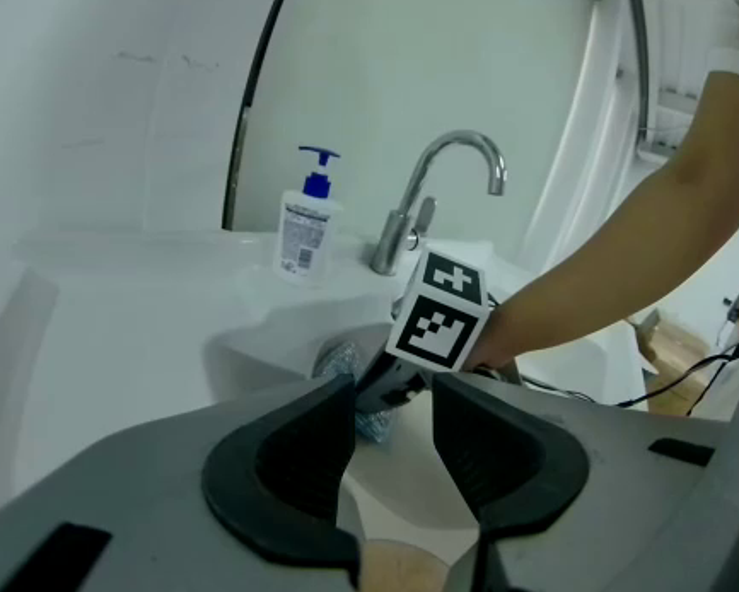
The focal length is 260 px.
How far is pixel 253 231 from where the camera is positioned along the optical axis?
456 mm

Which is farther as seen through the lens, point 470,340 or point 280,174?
point 280,174

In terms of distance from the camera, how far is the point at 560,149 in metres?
1.041

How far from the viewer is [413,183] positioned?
0.376 metres

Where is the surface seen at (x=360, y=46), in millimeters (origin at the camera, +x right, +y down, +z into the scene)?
(-25, -473, 355)

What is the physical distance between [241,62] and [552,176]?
1533mm

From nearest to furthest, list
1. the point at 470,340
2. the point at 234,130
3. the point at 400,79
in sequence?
1. the point at 470,340
2. the point at 234,130
3. the point at 400,79

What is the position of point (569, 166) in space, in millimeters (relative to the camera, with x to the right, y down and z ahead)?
(1109, -681, 1069)

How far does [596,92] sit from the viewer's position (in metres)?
0.836

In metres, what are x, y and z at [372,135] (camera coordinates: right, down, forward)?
(0.004, -0.340, 0.481)

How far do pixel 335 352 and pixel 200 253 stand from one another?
209 mm

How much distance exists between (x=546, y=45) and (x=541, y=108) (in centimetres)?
27.4

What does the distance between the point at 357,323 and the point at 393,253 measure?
0.136 meters

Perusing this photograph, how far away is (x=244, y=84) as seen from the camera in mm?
220

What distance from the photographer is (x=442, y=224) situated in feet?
2.467

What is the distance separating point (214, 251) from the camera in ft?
0.962

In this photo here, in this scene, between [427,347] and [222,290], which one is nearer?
[427,347]

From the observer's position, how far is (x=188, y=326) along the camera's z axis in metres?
0.238

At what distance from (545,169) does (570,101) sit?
44.1 centimetres

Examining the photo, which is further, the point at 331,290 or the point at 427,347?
the point at 331,290

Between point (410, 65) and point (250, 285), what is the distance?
1.832 ft

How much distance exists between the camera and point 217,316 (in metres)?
0.260

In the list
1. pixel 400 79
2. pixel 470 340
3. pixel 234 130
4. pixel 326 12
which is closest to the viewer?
pixel 470 340
